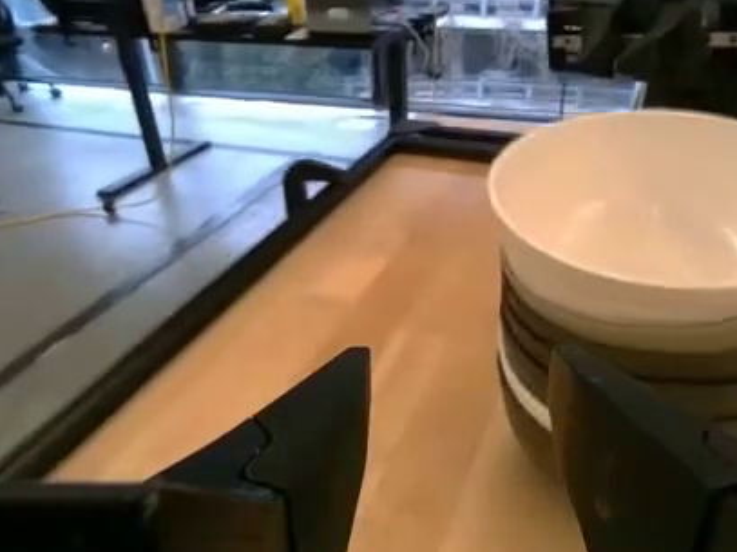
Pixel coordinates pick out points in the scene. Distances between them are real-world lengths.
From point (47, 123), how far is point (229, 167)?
4.801 ft

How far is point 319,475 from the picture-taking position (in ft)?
0.222

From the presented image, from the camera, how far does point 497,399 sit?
0.402 meters

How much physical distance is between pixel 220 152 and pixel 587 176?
3146 mm

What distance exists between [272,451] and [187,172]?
3.148 metres

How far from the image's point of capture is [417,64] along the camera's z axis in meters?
2.564

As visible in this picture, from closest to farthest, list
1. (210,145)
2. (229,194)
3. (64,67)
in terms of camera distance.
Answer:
(229,194) < (210,145) < (64,67)

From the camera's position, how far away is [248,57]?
3.757 m

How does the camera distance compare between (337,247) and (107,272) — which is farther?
(107,272)

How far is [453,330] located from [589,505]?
0.386 m

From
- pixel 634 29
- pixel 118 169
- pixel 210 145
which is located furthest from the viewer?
pixel 210 145

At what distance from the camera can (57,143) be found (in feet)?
11.240

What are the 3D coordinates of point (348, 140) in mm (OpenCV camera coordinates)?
(-108, -768, 3319)

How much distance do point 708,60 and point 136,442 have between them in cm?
50.3

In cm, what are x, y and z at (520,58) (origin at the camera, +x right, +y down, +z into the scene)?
(83.0, -118.4, 312.2)

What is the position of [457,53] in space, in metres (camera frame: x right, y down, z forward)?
(0.491, -1.228, 3.183)

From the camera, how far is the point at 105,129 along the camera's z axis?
11.786ft

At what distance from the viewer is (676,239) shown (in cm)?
29.2

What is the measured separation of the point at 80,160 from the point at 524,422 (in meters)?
3.386

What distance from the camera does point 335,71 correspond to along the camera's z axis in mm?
3632

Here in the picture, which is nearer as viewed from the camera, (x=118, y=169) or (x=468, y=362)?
(x=468, y=362)

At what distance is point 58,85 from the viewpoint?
4.116 m

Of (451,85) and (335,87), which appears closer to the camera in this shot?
(451,85)
